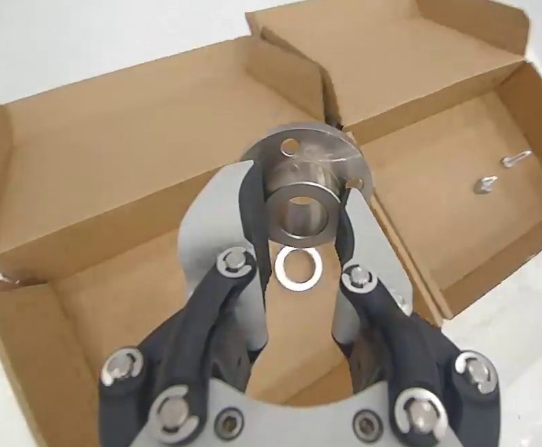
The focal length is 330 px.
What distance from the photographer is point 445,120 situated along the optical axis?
425mm

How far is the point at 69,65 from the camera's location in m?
1.064

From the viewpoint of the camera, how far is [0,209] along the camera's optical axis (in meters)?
0.297

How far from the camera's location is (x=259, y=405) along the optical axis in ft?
0.212

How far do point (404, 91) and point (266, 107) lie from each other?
161mm

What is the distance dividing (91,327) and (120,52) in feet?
3.609

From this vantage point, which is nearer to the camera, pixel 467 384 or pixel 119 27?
pixel 467 384

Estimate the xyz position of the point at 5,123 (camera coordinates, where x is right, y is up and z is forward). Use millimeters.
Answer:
(-321, 120, 396)

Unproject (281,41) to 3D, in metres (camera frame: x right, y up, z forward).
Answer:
(0.011, 0.210, 0.361)

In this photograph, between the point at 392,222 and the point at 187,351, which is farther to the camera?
the point at 392,222

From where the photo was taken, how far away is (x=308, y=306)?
1.140 ft

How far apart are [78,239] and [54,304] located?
0.066 m

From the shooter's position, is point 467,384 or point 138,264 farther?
point 138,264

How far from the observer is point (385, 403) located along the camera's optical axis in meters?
0.065

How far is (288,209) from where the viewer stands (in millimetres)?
143

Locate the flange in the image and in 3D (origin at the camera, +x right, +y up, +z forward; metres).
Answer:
(310, 160), at (0.016, 0.025, 0.130)

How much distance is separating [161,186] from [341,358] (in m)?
0.245

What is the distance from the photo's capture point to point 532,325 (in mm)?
387
